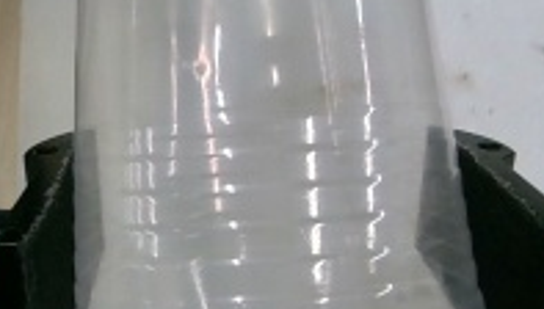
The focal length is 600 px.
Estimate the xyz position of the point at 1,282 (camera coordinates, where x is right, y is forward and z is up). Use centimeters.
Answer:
(-3.1, 6.6, -1.5)

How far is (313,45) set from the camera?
0.299 ft

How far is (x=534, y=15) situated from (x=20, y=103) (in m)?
0.259

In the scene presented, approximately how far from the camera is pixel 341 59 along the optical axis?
0.092 meters

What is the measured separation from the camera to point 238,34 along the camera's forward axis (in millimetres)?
90

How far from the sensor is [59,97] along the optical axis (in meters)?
0.262

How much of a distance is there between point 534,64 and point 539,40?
0.054ft

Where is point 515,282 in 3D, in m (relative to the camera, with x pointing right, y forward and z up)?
(0.031, 0.081, -0.016)

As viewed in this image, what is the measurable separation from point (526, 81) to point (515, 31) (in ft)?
0.097

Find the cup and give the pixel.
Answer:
[263,133]

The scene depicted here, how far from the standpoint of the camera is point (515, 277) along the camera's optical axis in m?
0.081

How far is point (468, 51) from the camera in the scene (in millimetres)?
309

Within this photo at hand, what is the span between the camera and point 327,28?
0.092m

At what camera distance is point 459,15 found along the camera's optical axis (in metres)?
0.318
